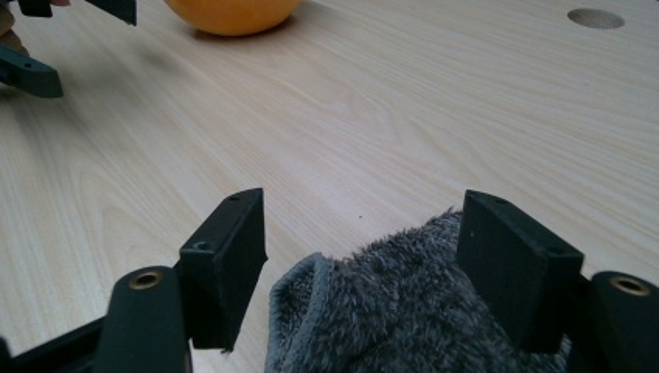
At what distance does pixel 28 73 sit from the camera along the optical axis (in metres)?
0.188

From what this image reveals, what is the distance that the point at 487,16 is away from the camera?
0.348 m

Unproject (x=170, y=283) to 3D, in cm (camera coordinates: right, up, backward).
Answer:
(-3.0, -1.8, -6.3)

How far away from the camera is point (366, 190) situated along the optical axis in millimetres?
198

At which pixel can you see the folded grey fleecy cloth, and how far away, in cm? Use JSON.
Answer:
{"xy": [403, 310], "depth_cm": 12.9}

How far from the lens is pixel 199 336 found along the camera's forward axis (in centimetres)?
7.1

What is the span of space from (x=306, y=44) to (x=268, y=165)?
0.541 ft

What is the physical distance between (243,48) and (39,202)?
0.208 m

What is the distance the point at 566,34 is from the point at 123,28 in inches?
17.87

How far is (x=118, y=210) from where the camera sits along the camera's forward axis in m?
0.196

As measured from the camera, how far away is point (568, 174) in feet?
0.653

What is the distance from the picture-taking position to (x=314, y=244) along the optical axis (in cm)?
17.5

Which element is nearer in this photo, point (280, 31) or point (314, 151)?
point (314, 151)

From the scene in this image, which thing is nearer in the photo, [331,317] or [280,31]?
[331,317]

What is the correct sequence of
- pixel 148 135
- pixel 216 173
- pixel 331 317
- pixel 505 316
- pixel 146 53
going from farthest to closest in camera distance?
pixel 146 53 > pixel 148 135 > pixel 216 173 > pixel 331 317 > pixel 505 316

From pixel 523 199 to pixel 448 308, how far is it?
11.1cm

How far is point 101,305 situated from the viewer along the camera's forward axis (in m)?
0.158

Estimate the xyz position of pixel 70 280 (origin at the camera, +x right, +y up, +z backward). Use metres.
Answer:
(-0.129, -0.047, -0.167)
